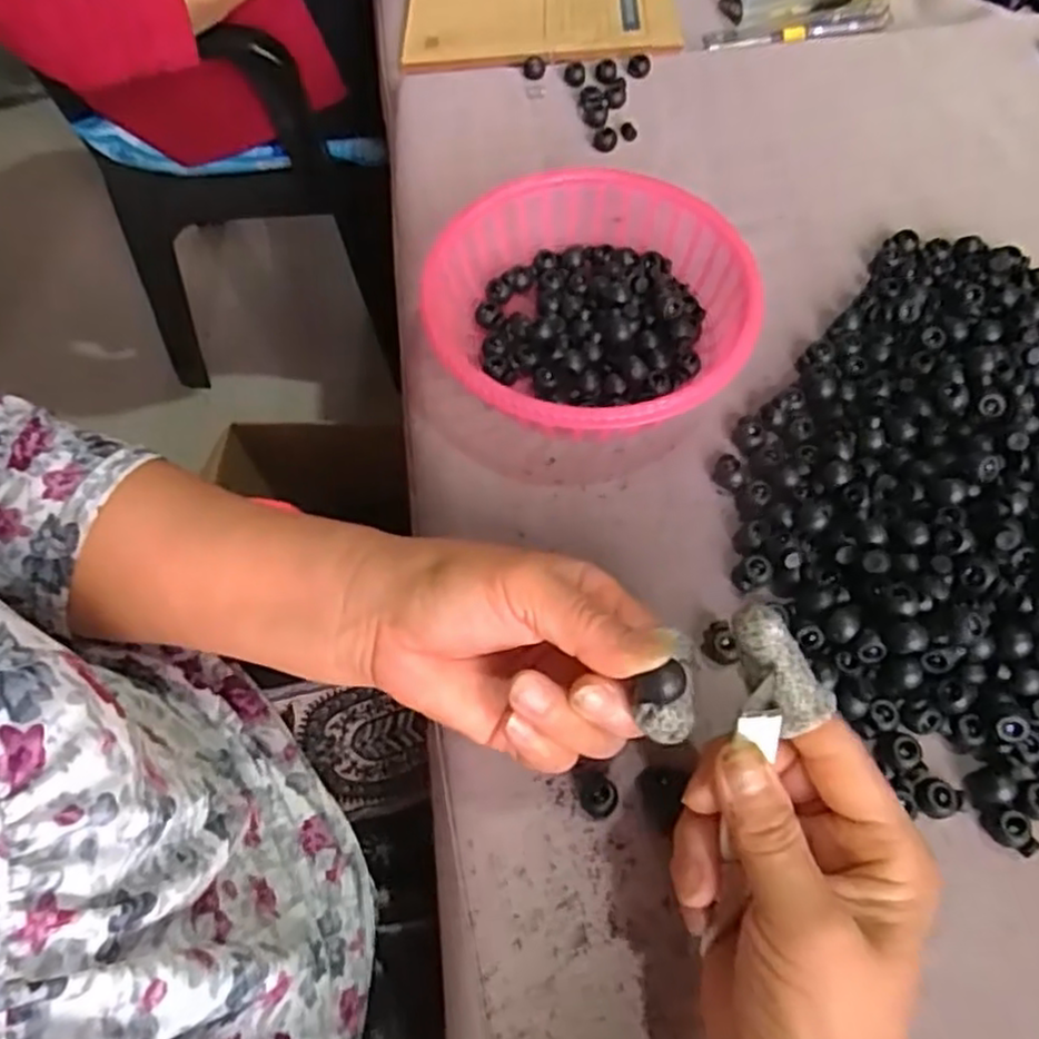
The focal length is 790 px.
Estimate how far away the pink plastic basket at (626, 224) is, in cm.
42.4
